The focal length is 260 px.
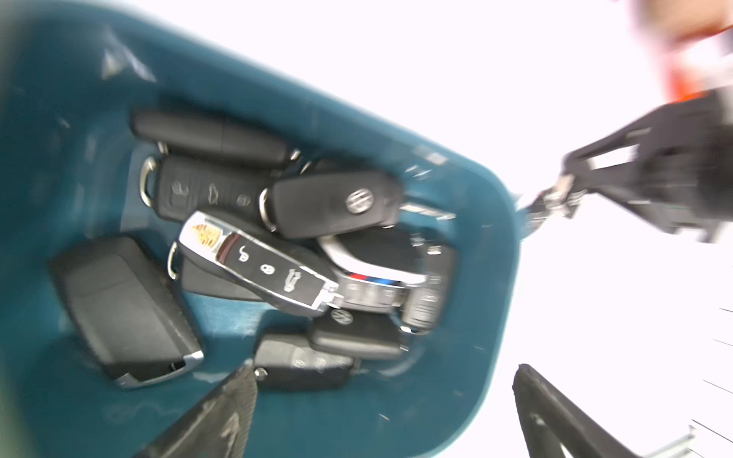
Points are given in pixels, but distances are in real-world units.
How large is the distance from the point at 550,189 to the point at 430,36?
172 millimetres

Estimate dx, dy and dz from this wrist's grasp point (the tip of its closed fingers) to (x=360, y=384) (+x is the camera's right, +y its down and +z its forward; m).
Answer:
(-0.013, 0.051, 0.085)

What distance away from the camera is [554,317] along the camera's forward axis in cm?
29.0

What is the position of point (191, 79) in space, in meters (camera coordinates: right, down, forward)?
(-0.076, -0.057, 0.104)

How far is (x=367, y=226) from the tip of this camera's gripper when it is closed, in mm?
74

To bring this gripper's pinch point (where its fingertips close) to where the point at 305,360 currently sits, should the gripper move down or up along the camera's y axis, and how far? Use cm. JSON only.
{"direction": "down", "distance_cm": 2.5}

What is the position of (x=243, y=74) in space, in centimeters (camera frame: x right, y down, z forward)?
(-5.0, -5.4, 9.5)

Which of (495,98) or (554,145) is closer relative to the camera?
(495,98)

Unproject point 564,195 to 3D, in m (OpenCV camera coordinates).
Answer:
(0.177, -0.031, 0.247)

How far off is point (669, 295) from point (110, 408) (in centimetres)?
65.5

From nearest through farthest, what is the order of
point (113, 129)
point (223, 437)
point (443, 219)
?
1. point (223, 437)
2. point (113, 129)
3. point (443, 219)

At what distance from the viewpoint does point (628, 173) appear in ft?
0.627

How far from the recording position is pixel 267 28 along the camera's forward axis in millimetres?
146

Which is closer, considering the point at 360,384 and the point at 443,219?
the point at 360,384

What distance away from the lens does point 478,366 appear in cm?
16.5

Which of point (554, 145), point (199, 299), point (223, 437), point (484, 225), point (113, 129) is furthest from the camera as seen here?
point (554, 145)

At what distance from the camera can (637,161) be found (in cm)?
18.8

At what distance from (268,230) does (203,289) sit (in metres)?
0.045

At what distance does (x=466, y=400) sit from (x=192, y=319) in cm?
16.9

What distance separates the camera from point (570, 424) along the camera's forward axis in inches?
2.58

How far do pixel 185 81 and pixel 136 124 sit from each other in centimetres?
3.4

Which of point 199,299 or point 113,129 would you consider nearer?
point 113,129

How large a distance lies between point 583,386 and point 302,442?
379 mm

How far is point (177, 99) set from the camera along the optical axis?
12.2 centimetres

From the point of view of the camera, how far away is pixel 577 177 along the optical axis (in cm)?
24.4

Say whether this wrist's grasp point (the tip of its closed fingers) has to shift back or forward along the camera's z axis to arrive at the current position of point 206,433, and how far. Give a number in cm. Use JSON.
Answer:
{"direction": "back", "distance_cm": 2.4}

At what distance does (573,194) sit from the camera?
0.247 metres
